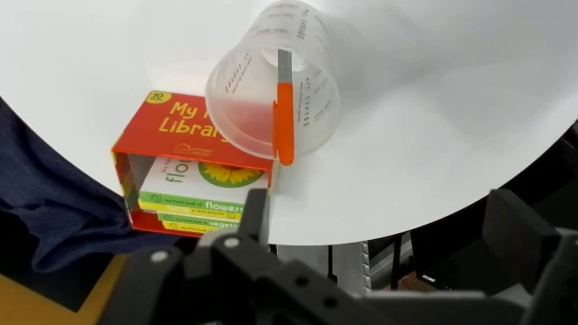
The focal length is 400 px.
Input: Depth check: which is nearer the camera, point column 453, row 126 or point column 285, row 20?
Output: Point column 285, row 20
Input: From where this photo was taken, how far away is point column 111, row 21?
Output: 14.6 inches
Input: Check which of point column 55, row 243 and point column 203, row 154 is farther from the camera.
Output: Point column 55, row 243
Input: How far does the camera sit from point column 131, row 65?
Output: 15.7 inches
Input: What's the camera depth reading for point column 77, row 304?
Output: 56.6 inches
